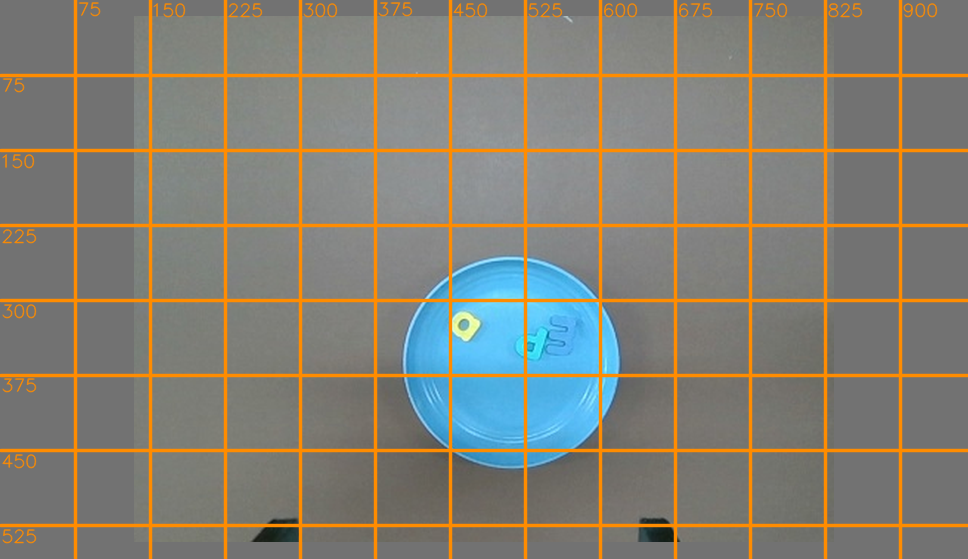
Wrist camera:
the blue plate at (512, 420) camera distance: 542 millimetres
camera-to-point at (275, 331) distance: 554 millimetres
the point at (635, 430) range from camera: 545 millimetres
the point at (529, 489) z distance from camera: 552 millimetres
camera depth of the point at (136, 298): 557 millimetres
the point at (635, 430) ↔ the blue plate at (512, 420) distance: 121 millimetres
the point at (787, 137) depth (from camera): 526 millimetres
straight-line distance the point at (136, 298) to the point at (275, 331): 136 millimetres
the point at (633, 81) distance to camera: 529 millimetres
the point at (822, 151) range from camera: 525 millimetres
